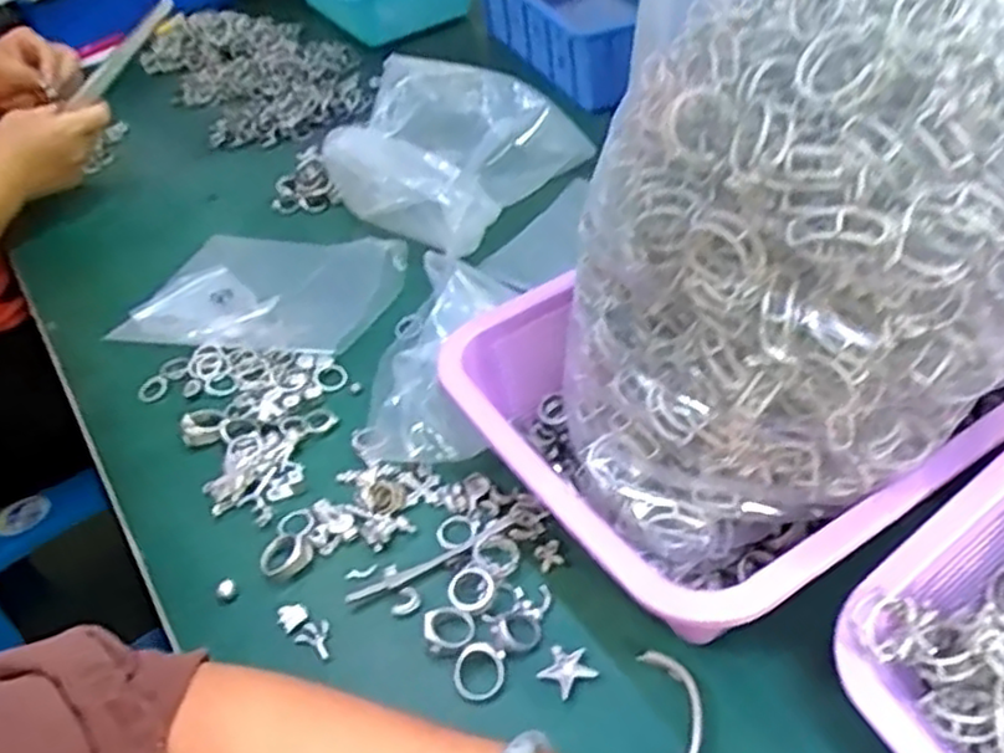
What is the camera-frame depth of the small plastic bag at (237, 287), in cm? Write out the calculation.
Edges: (105, 339), (407, 247)
Physical size parallel to the image plane ~ 24.1 cm
Apparent size = sqrt((407 - 105)**2 + (339 - 247)**2) = 316 px
Focal length ~ 830 px
Distance from the camera = focal length * physical size / apparent size = 830 * 24.1 / 316 = 63.3 cm
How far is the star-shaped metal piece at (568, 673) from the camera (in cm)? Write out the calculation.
Edges: (539, 680), (582, 647)
Physical size parallel to the image plane ~ 2.5 cm
Apparent size = sqrt((582 - 539)**2 + (680 - 647)**2) = 54 px
Distance from the camera = focal length * physical size / apparent size = 830 * 2.5 / 54 = 38.4 cm
